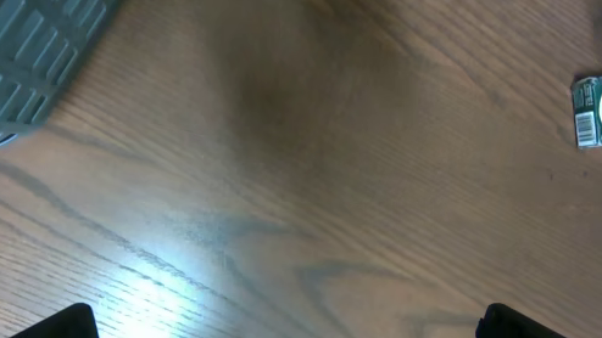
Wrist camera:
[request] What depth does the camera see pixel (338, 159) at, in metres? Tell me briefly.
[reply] The depth of pixel (338, 159) is 0.35m.
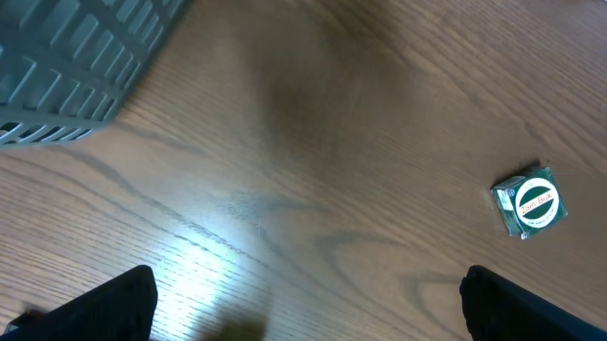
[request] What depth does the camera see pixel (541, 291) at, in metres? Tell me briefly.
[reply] The depth of pixel (541, 291) is 0.38m.
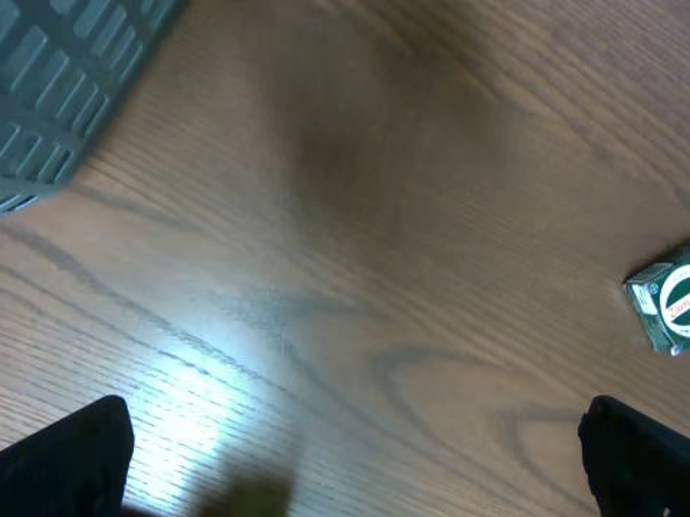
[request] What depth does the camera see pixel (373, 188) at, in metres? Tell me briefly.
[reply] The depth of pixel (373, 188) is 0.34m.
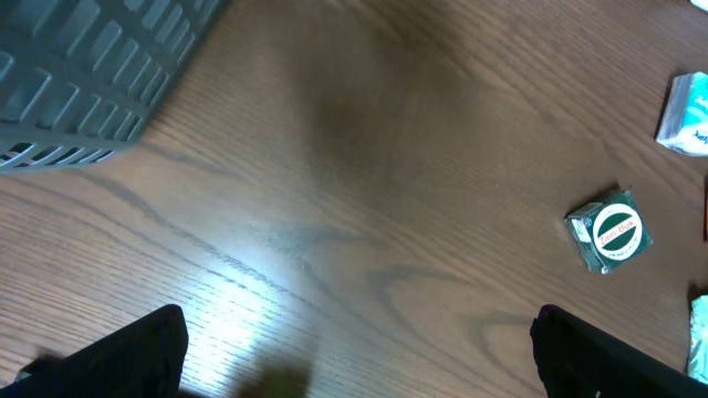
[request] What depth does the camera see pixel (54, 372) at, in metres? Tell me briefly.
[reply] The depth of pixel (54, 372) is 0.06m.
